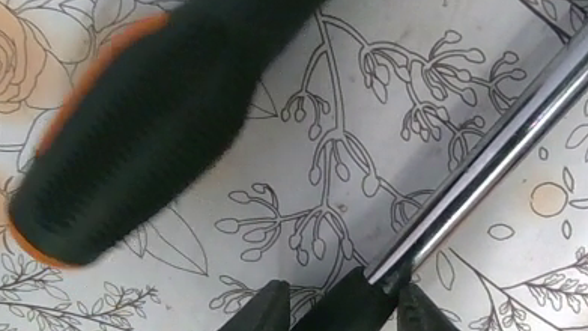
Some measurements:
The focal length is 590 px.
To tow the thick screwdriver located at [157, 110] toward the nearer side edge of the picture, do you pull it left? yes
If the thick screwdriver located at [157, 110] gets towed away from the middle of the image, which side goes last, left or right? right
